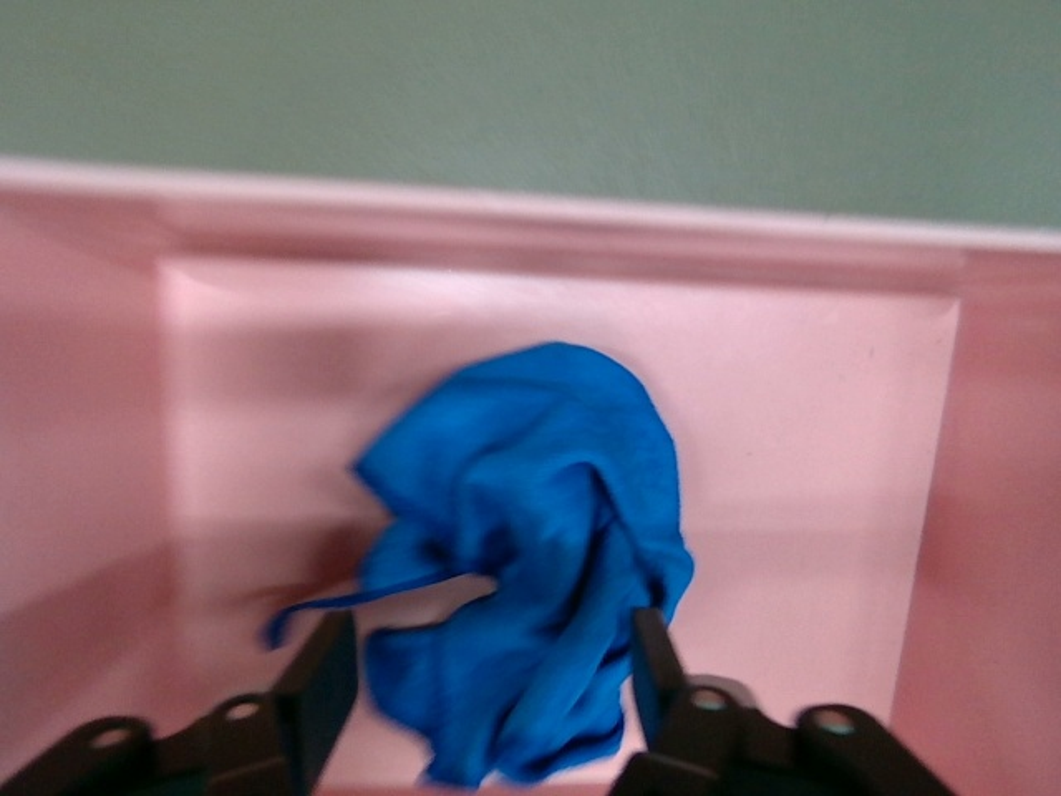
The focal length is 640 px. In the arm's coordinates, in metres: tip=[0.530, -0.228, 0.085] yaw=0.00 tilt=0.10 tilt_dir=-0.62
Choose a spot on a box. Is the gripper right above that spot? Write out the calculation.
Box: pixel (216, 335)
Spot straight below the gripper: (488, 545)
Error right in the image ≈ -0.096 m
Error up in the image ≈ 0.071 m
Image right, in the arm's axes = (cos(yaw), sin(yaw)) = (cos(0.00), sin(0.00)) = (1.000, 0.000)
Image up, in the arm's axes = (-sin(yaw), cos(yaw)) = (0.000, 1.000)
Move = error right × image right + error up × image up = -0.096 × (1.000, 0.000) + 0.071 × (0.000, 1.000) = (-0.096, 0.071) m
Target = tip + move = (0.530, -0.228) + (-0.096, 0.071) = (0.434, -0.157) m
Distance to move = √((-0.096)² + 0.071²) = 0.119 m
Lined up (within 0.02 m)? 0.119 ≥ 0.02, so no
